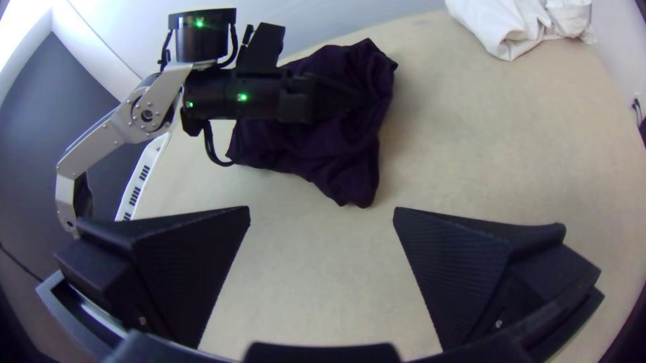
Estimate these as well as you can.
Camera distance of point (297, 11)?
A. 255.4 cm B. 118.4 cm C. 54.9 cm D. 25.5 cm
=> C. 54.9 cm
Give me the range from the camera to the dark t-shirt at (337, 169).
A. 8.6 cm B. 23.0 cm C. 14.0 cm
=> B. 23.0 cm
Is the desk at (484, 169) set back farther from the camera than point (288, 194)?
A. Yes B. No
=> B. No
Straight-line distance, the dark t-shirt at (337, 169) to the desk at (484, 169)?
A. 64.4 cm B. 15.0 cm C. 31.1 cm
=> B. 15.0 cm
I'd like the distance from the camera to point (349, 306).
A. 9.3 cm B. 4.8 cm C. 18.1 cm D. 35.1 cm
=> C. 18.1 cm
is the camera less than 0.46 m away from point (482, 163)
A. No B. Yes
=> B. Yes
